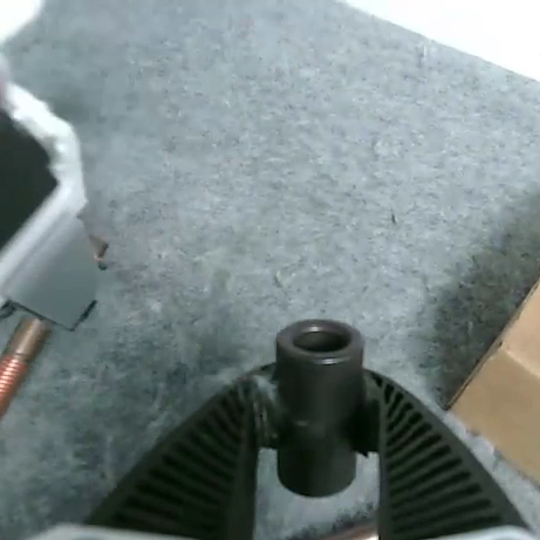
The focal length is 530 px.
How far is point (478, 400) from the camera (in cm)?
19.4
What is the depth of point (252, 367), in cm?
20.8
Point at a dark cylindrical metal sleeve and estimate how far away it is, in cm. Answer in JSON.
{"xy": [305, 381], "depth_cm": 9.8}
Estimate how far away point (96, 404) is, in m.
0.19
